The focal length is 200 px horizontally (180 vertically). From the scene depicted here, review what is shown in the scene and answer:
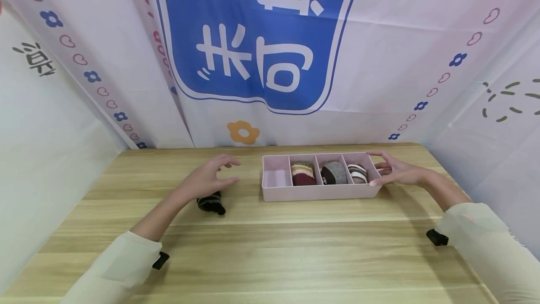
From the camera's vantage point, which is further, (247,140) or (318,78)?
(247,140)

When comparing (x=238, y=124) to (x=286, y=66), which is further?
(x=238, y=124)

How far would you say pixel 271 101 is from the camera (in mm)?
539

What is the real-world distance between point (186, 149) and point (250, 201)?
315 mm

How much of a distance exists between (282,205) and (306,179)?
0.095m

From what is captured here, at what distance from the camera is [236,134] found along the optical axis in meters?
0.646

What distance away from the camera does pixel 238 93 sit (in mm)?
533

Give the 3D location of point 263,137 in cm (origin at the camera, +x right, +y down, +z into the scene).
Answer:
(-4.0, -5.3, 65.3)

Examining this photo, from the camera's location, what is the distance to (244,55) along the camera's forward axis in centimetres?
45.6

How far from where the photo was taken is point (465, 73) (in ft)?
1.614

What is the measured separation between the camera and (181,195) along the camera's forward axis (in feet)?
1.180

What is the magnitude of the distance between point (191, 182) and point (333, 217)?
1.073 feet

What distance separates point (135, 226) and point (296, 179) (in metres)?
0.345

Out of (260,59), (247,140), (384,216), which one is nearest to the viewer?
(260,59)

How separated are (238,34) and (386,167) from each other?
0.509 metres

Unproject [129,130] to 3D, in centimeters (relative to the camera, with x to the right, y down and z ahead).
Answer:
(-47.9, -8.1, 66.3)

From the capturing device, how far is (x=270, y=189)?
48.3 centimetres

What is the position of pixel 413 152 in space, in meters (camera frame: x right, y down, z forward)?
(0.424, -0.002, 0.627)

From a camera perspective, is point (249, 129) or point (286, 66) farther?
point (249, 129)

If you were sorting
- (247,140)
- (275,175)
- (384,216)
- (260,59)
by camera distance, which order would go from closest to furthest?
(260,59)
(384,216)
(275,175)
(247,140)

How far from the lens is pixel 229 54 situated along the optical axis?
0.459 metres

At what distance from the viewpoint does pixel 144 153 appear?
0.660 metres

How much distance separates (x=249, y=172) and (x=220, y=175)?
8.1 centimetres
